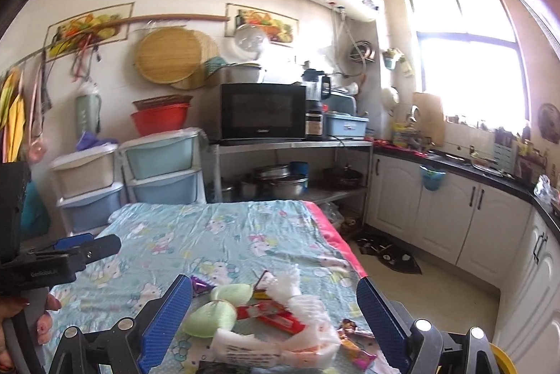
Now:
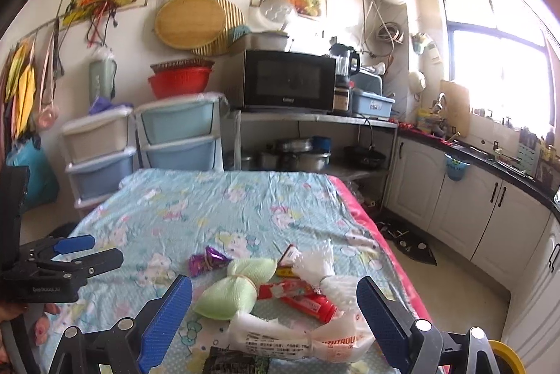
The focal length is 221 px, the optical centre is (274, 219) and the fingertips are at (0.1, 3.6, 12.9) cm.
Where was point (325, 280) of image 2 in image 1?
[290, 300]
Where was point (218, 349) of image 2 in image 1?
[205, 363]
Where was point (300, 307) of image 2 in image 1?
[274, 324]
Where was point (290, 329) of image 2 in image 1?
[264, 342]
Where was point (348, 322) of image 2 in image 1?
[311, 334]
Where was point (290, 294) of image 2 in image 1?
[265, 313]
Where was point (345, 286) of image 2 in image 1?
[304, 303]
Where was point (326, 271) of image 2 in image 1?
[293, 292]
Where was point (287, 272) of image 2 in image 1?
[262, 295]
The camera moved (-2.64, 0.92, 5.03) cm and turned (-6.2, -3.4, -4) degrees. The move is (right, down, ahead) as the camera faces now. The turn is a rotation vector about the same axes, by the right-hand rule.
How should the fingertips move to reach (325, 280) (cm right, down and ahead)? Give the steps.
Match in image 1: (290, 300)
Lens distortion: too large to triangulate
Depth ≈ 24.1 cm
Right of the camera ≈ 5.9 cm
Down from the camera ≈ 7.0 cm
From the fingertips = (right, down, depth) - fingertips = (5.9, 7.0, 24.1) - (0.1, 3.6, 12.9) = (5.8, 3.4, 11.2) cm
Is that point where the fingertips would close? no
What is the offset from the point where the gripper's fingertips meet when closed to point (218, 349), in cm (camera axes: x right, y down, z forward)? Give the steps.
Match in image 1: (205, 363)
Lens distortion: too large to triangulate
Depth ≈ 22.8 cm
Right of the camera ≈ -6.9 cm
Down from the camera ≈ 15.9 cm
From the fingertips = (right, down, depth) - fingertips = (-6.9, 15.9, 22.8) - (0.1, 3.6, 12.9) = (-7.0, 12.3, 9.9) cm
Is that point where the fingertips would close? no
